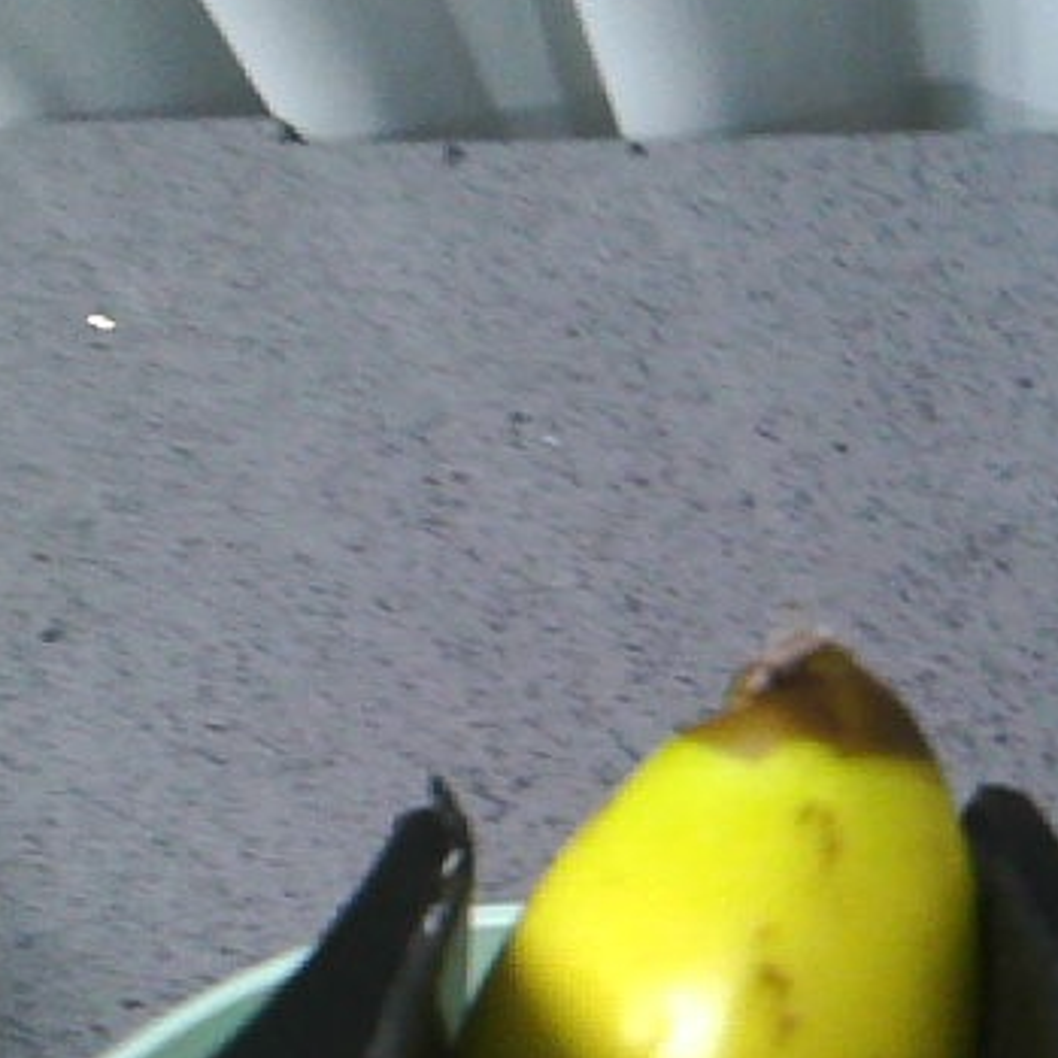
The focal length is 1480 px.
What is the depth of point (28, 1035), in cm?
32.7
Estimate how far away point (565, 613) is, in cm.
35.7
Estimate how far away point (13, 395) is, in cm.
45.7
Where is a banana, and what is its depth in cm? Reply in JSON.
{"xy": [713, 1050], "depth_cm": 8.5}
